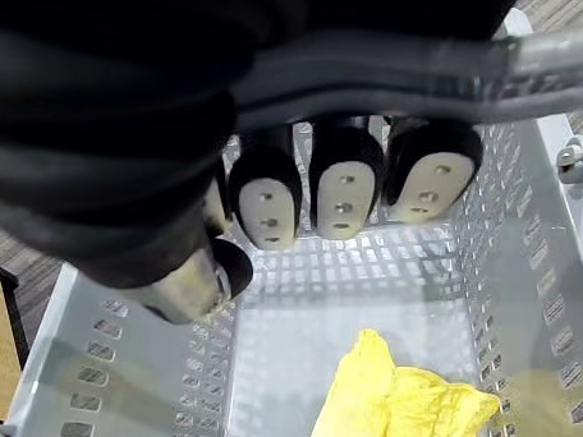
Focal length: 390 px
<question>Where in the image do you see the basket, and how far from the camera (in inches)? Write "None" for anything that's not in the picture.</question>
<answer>column 133, row 431, 8 inches</answer>
